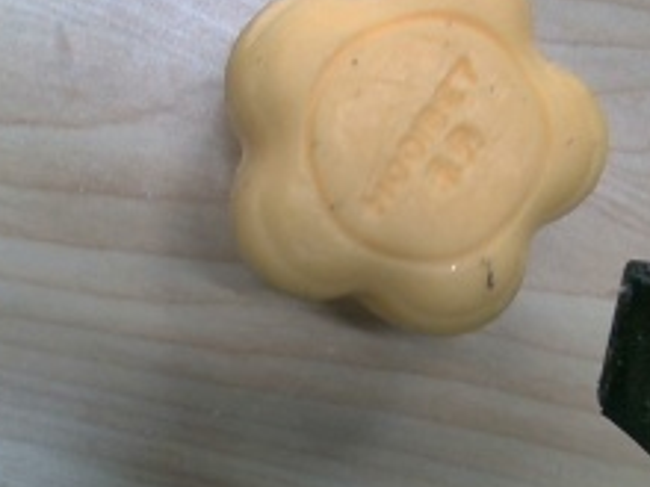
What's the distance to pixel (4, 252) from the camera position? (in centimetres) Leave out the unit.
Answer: 12.0
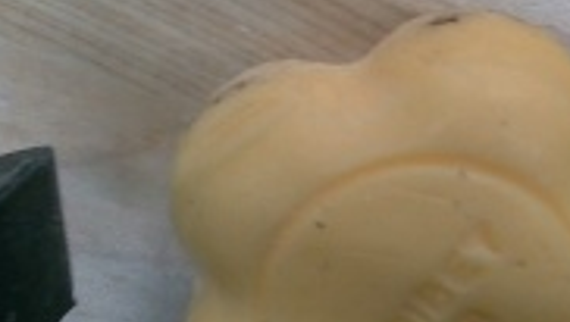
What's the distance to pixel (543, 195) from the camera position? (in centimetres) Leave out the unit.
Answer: 6.7
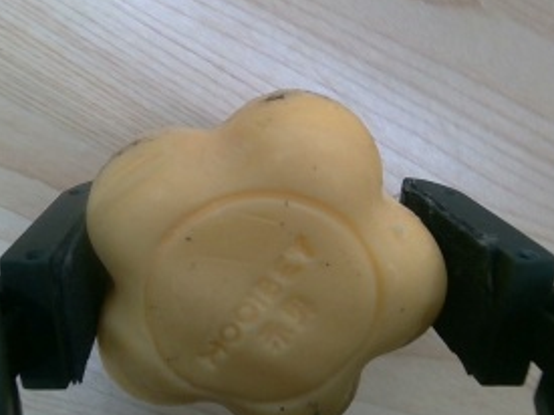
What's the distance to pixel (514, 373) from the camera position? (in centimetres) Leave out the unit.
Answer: 7.9
